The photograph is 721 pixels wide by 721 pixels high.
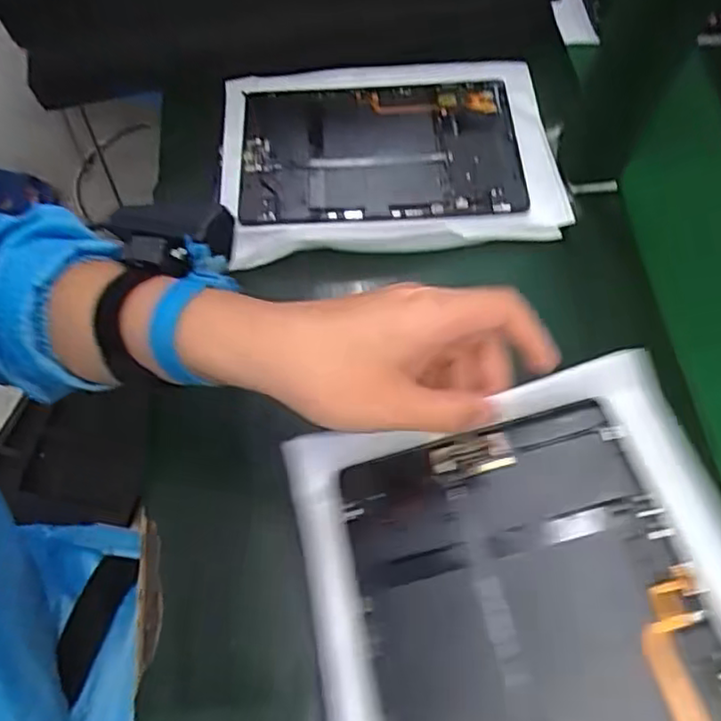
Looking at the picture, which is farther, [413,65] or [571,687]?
[413,65]

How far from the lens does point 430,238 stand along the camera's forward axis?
534 millimetres

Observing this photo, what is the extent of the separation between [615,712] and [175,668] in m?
0.26

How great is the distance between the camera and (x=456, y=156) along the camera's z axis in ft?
1.92

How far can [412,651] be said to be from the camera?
0.31m

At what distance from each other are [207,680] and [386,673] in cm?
14.9

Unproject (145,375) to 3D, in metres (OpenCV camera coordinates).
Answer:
(-0.125, 0.009, 0.382)

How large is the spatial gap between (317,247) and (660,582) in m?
0.35

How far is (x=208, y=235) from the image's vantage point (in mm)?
383

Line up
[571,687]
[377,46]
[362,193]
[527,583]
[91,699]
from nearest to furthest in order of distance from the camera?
[571,687] → [527,583] → [91,699] → [362,193] → [377,46]

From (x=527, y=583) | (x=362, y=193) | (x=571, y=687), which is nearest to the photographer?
(x=571, y=687)

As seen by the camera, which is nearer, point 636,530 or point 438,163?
point 636,530

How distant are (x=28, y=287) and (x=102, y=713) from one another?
320 mm

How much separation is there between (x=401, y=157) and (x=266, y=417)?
26.3cm

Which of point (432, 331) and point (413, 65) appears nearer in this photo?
point (432, 331)

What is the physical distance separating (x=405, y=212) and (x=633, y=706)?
397 millimetres

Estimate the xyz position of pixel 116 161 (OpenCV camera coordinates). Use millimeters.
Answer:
(-534, -435, 1442)

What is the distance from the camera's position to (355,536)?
0.35 metres

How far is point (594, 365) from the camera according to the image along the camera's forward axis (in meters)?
0.36

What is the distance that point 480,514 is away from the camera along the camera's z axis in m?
0.35

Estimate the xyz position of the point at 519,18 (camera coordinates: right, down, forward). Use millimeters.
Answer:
(145, -312, 601)

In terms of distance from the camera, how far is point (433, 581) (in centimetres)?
32.9

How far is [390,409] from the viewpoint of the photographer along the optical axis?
1.073 feet
